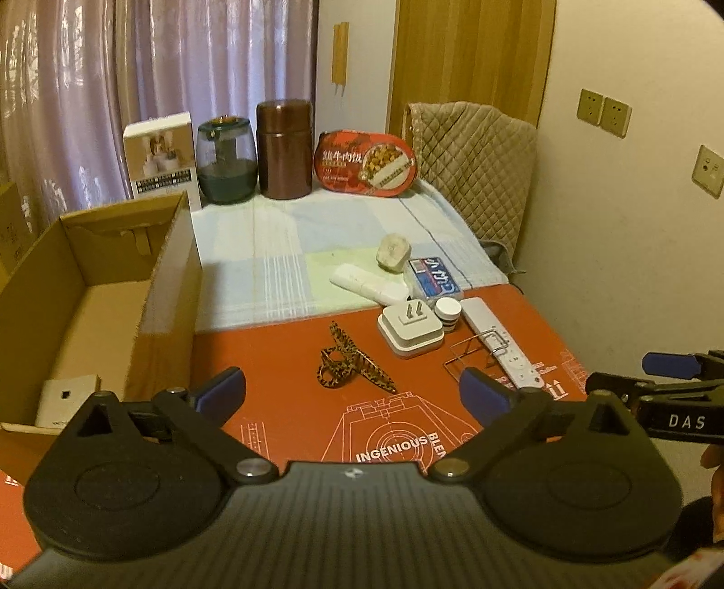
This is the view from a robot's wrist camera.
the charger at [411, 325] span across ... 6.4 cm
